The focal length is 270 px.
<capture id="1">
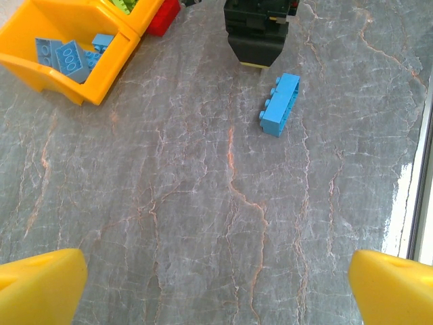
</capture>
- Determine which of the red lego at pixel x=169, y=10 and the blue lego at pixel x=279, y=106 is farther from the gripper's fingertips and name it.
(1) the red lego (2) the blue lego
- (1) the red lego
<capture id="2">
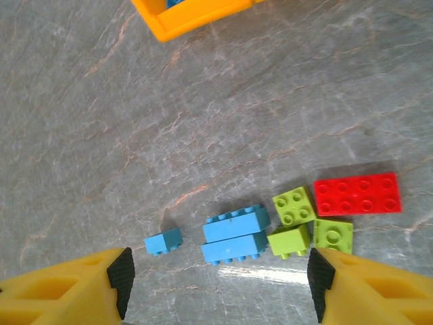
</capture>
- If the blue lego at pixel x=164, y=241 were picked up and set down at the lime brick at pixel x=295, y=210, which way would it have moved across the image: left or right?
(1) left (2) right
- (2) right
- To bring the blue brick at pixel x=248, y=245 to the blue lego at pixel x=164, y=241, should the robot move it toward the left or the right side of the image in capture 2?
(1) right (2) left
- (2) left
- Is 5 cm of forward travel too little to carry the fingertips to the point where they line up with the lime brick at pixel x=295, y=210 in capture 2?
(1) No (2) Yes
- (2) Yes
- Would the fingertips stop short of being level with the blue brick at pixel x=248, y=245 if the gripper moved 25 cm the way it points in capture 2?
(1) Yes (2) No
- (2) No
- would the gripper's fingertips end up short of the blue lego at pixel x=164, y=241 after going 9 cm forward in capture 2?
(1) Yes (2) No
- (1) Yes
